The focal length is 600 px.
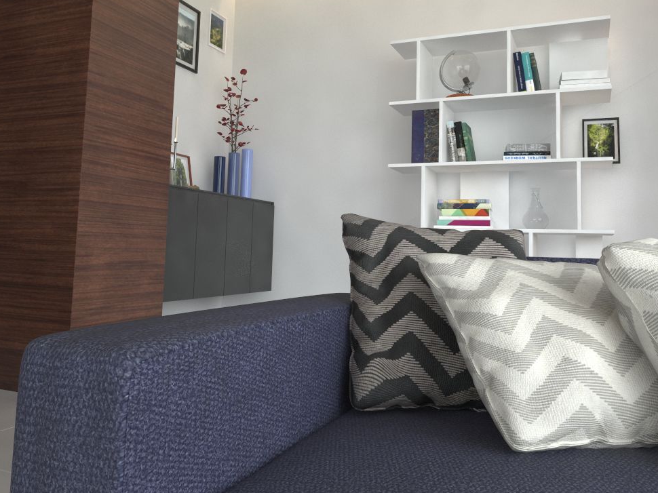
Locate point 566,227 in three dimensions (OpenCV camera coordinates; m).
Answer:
(1.30, -0.10, 3.27)

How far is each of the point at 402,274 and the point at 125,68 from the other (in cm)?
193

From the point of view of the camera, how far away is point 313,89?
3.90 metres

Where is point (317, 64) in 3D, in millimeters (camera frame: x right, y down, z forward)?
(-79, -1210, 3889)

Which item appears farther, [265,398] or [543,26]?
[543,26]

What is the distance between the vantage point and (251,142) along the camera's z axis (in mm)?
4080

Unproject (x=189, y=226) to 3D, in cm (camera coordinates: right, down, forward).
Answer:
(-73, -10, 313)

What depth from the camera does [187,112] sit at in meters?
3.71

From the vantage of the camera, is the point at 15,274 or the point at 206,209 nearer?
the point at 15,274

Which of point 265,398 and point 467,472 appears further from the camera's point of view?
point 265,398

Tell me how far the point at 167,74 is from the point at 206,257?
1.00 metres

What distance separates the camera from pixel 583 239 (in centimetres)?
320

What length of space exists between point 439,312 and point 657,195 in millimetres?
2461

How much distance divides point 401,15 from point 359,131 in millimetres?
769

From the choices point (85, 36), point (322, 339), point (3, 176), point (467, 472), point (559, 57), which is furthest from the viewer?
point (559, 57)

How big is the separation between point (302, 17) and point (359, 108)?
2.59ft

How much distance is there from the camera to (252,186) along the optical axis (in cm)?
407

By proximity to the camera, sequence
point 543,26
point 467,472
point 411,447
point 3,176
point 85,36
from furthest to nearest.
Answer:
point 543,26 > point 3,176 > point 85,36 > point 411,447 > point 467,472

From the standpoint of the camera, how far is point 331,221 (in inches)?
151

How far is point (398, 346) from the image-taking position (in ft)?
3.77

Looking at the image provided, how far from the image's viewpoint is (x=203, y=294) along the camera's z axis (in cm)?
327

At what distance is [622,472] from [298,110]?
3.38 metres

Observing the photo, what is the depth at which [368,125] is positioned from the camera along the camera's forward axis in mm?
3737
